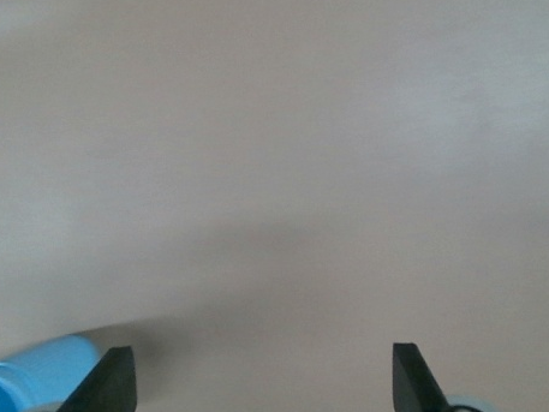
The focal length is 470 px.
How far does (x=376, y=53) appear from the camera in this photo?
43.4 cm

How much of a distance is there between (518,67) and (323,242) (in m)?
0.246

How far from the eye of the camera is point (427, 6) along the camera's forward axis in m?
0.423

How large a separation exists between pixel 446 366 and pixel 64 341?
1.267 feet

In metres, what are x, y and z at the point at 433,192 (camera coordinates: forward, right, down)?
(0.438, 0.152, -0.013)

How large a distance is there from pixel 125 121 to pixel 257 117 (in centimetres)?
13.7

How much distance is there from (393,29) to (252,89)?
14.6 cm

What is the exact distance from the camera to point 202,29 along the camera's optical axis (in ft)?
1.496

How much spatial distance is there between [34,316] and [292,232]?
29.5 cm

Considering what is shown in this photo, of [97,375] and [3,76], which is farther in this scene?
[3,76]

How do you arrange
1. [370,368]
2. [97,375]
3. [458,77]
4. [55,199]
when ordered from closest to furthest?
1. [97,375]
2. [458,77]
3. [370,368]
4. [55,199]

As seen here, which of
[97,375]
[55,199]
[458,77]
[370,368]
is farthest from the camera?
[55,199]

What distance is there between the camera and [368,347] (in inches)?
18.20

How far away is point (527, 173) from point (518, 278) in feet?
0.327

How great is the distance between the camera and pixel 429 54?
427mm

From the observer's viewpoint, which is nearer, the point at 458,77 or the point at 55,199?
the point at 458,77

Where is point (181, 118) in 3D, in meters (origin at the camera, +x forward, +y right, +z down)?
(0.468, -0.092, -0.088)

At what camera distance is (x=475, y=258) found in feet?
1.438

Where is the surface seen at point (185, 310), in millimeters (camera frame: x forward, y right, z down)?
(487, -91, 107)

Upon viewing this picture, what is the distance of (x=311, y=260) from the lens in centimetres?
46.2

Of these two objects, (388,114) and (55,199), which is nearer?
(388,114)

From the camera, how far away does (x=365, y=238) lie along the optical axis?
1.484ft

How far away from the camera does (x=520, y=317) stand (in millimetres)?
437
